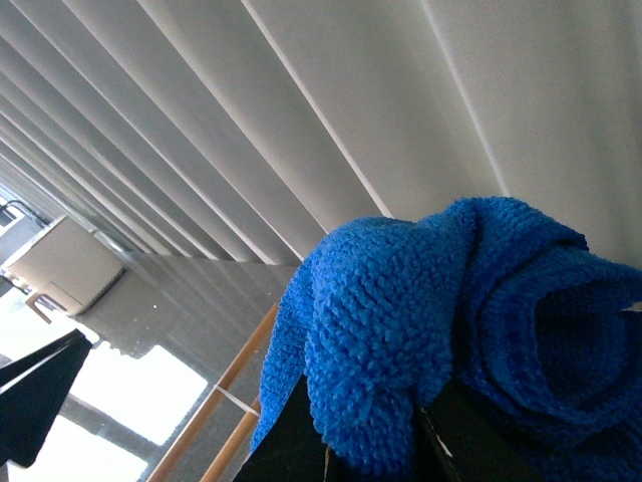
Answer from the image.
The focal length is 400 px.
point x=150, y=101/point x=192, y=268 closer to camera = point x=150, y=101
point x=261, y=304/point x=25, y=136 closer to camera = point x=261, y=304
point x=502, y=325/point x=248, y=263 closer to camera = point x=502, y=325
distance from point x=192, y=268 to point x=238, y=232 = 36.2cm
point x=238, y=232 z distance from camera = 80.8cm
